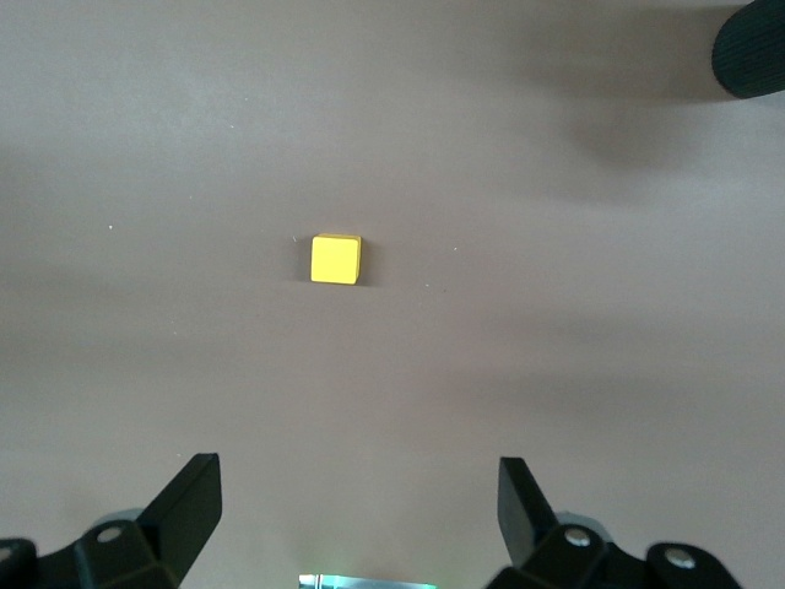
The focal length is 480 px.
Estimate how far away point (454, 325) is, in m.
0.587
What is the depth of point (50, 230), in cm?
56.3
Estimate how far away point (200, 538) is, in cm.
13.3
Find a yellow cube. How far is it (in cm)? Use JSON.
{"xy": [336, 252], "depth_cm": 51.9}
